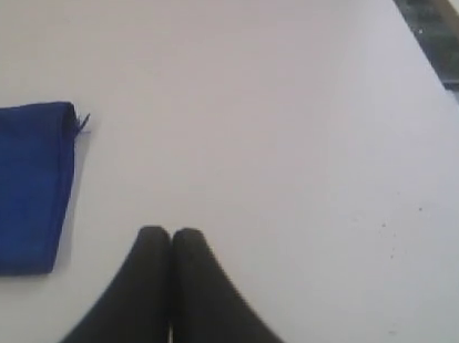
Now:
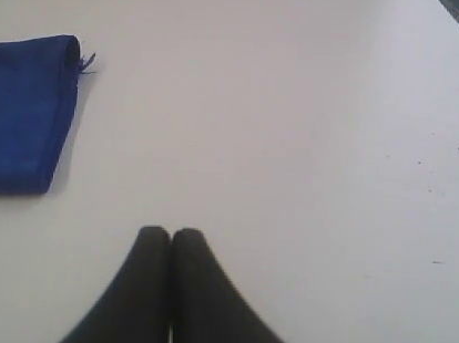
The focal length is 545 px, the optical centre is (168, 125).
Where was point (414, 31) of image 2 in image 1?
[389, 69]
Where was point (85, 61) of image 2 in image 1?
[81, 121]
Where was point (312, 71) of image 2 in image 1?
[292, 121]
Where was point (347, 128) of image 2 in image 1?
[324, 186]
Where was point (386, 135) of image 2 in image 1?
[359, 192]
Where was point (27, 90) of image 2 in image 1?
[28, 160]
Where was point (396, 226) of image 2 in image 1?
[365, 292]
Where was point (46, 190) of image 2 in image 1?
[51, 269]
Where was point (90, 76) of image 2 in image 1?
[86, 136]
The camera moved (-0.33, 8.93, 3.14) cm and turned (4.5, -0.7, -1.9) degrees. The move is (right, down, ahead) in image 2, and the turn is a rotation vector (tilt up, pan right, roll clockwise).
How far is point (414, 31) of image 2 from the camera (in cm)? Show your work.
Match in image 1: (389, 69)
Lens distortion: small
With the camera's turn undone = (389, 69) rotated by (-4.5, 0.7, 1.9) degrees = (397, 119)
Parallax in y = 119 - 31 = 88 px
Pixels from centre = 119 - 125 = -6 px
Depth = (focal length × move down - pixels from centre × move ahead) / parallax = (545 × 8.93 - (-6) × 3.14) / 88 = (4866.85 - (-18.84)) / 88 = 4885.69 / 88 = 55.5 cm
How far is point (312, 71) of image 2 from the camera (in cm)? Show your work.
Match in image 1: (292, 121)
Lens distortion: small
With the camera's turn undone = (292, 121) rotated by (-4.5, 0.7, 1.9) degrees = (299, 168)
Parallax in y = 168 - 71 = 97 px
Pixels from centre = 168 - 125 = 43 px
Depth = (focal length × move down - pixels from centre × move ahead) / parallax = (545 × 8.93 - 43 × 3.14) / 97 = (4866.85 - 135.02) / 97 = 4731.83 / 97 = 48.8 cm
